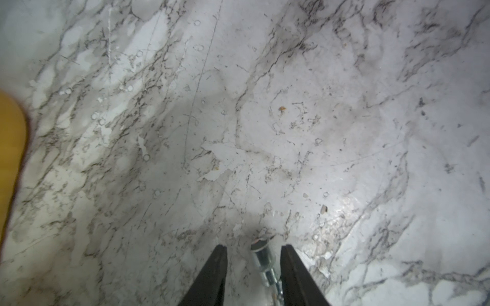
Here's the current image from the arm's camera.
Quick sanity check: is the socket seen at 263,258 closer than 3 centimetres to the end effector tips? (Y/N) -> Y
